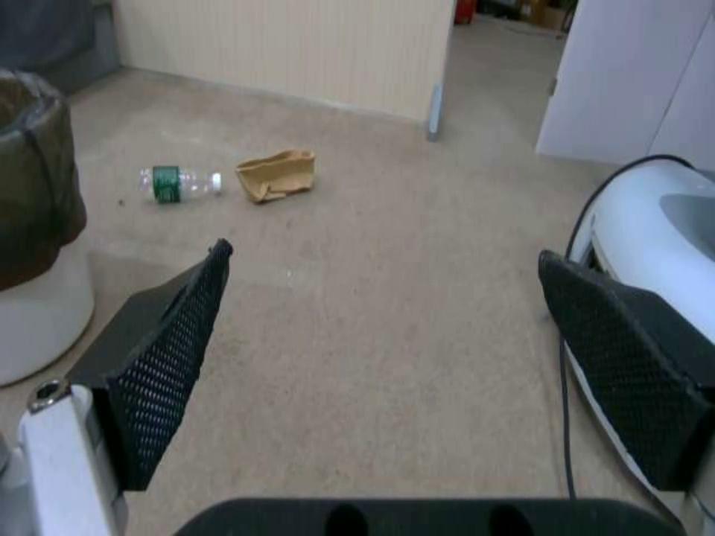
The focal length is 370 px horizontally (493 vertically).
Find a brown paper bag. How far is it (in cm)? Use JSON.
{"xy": [279, 176], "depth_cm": 89.2}
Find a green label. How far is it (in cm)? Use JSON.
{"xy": [167, 192], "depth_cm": 81.8}
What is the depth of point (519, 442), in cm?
52.4
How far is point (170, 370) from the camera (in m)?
0.085
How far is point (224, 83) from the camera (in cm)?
139.5
